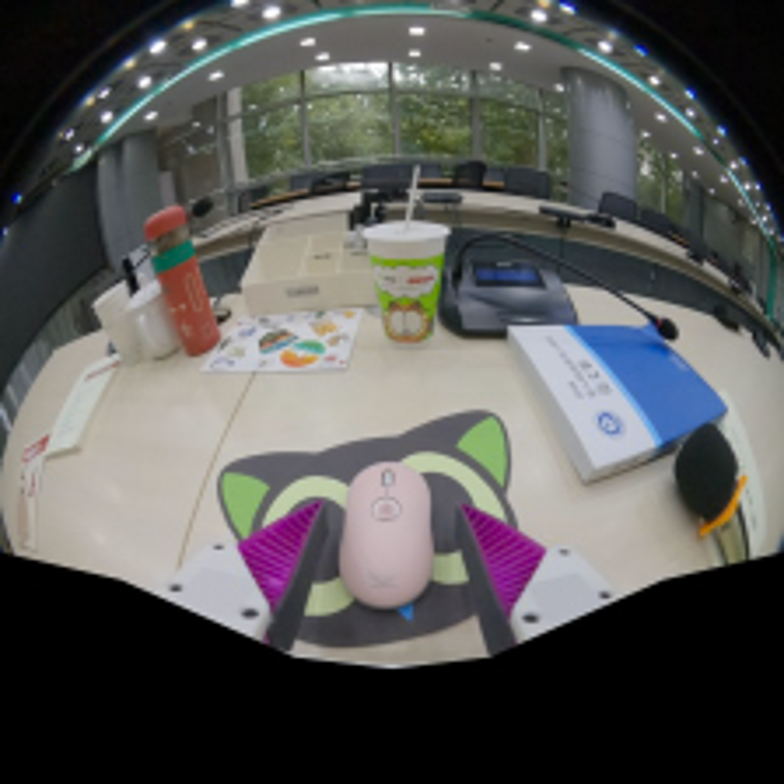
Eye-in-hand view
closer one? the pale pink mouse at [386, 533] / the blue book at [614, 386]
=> Closer: the pale pink mouse
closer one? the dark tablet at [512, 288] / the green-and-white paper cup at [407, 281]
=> Closer: the green-and-white paper cup
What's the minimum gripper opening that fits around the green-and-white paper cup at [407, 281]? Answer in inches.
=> 2.5 in, roughly.
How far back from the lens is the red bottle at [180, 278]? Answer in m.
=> I'd say 0.309 m.
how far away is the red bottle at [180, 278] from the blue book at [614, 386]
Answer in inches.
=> Just about 20.8 in.
